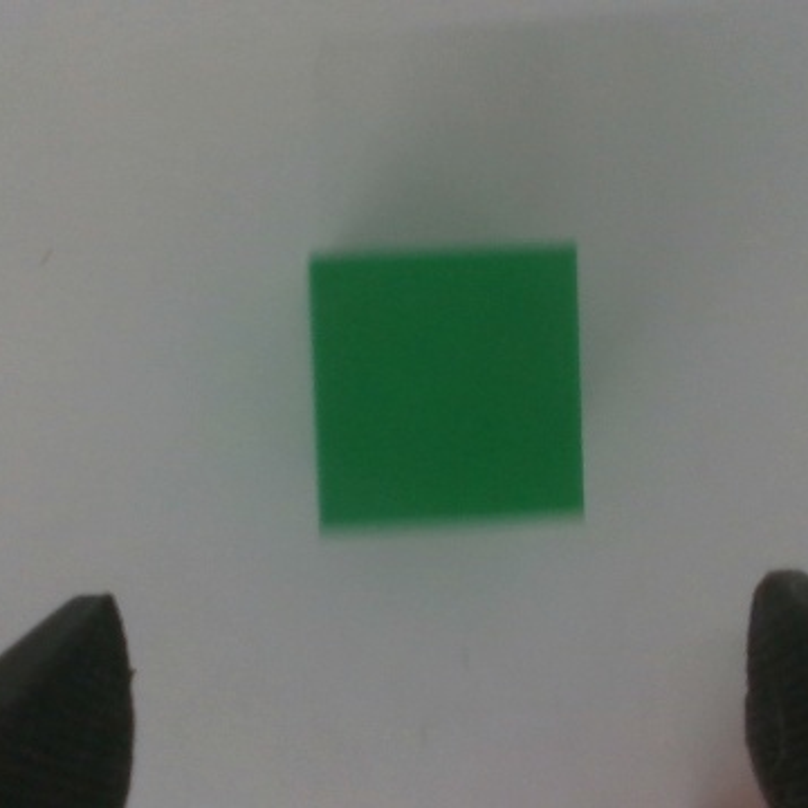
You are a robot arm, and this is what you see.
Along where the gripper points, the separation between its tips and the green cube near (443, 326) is 7.7 cm.
